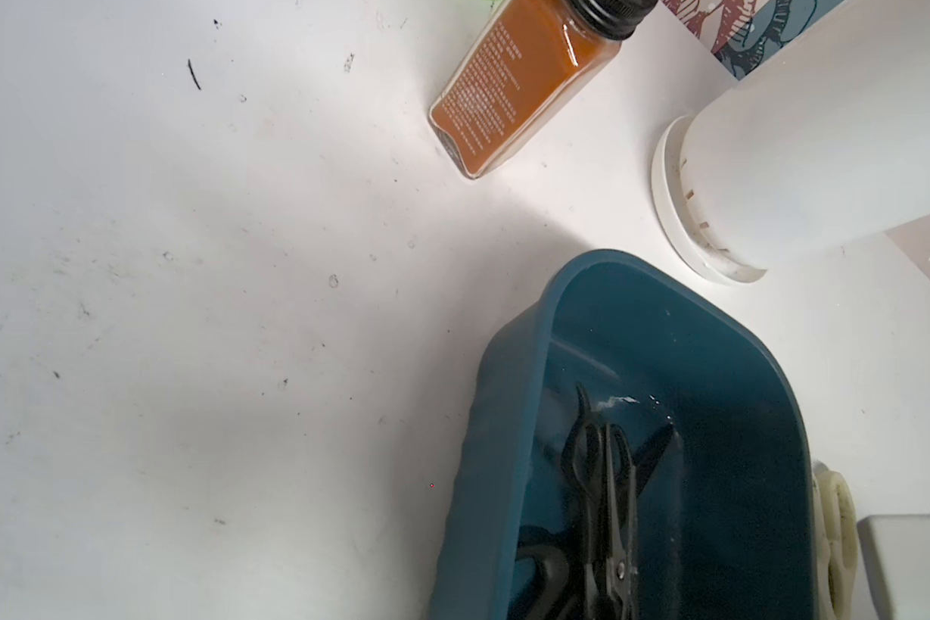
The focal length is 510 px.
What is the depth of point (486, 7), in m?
0.312
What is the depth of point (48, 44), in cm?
19.0
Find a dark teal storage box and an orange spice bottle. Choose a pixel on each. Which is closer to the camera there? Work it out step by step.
Dark teal storage box: pixel (619, 330), depth ≈ 25.5 cm
Orange spice bottle: pixel (558, 27), depth ≈ 19.8 cm
Depths: 19.8 < 25.5
Closer to the camera: orange spice bottle
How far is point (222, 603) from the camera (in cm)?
17.5
